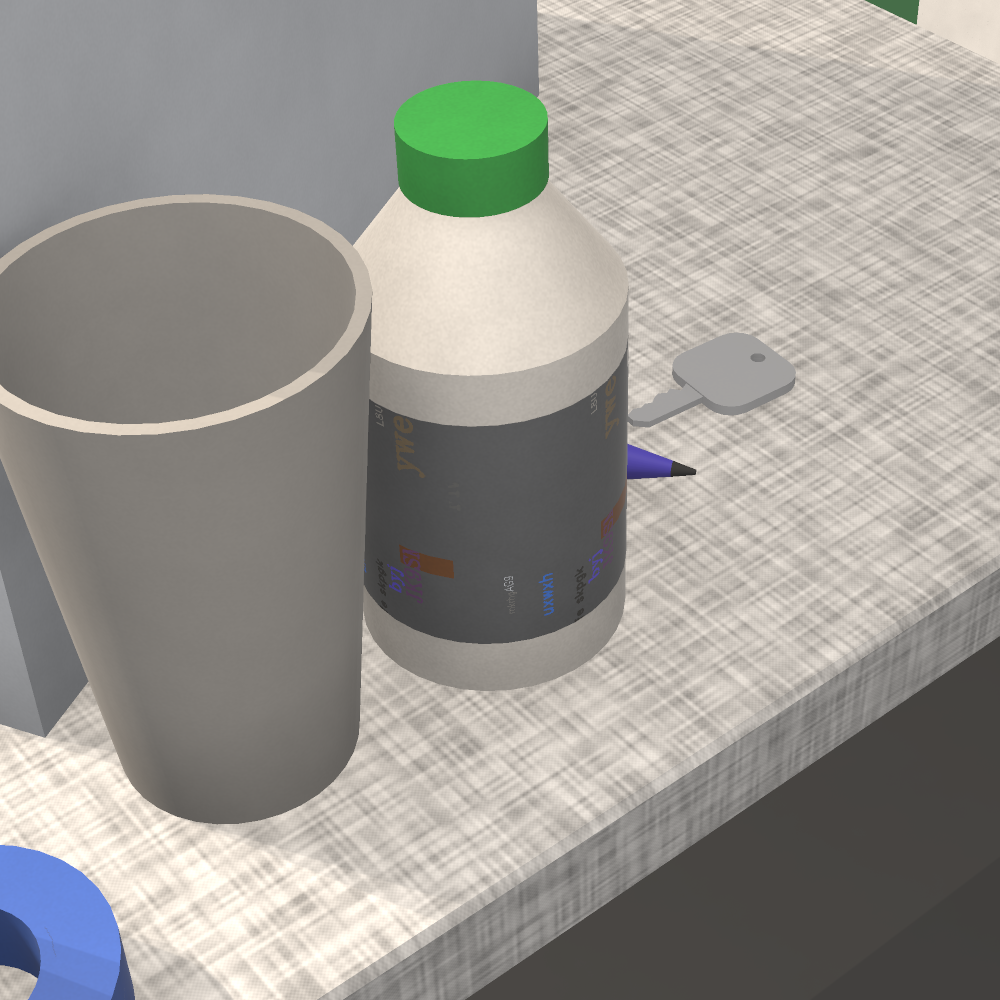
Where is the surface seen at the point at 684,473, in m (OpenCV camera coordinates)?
(0.046, -0.007, 0.494)

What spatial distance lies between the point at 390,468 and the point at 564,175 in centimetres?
22.2

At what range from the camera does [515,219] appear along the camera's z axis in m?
0.390

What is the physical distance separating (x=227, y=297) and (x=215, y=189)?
0.062 metres

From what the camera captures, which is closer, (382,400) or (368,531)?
(382,400)

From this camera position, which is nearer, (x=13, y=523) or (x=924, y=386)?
(x=13, y=523)

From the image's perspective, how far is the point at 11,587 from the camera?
1.364ft

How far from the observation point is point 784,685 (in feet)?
1.469

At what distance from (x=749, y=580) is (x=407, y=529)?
0.094 meters

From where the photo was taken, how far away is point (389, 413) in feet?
1.329

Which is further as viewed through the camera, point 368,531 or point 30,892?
point 368,531

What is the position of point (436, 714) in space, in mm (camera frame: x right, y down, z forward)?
(-14, 48, 445)

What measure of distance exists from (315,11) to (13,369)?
0.483 feet

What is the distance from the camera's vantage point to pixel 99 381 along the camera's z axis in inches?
16.06

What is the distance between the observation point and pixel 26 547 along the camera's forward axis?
41.8 cm

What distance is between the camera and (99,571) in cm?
36.8

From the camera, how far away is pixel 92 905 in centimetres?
38.4
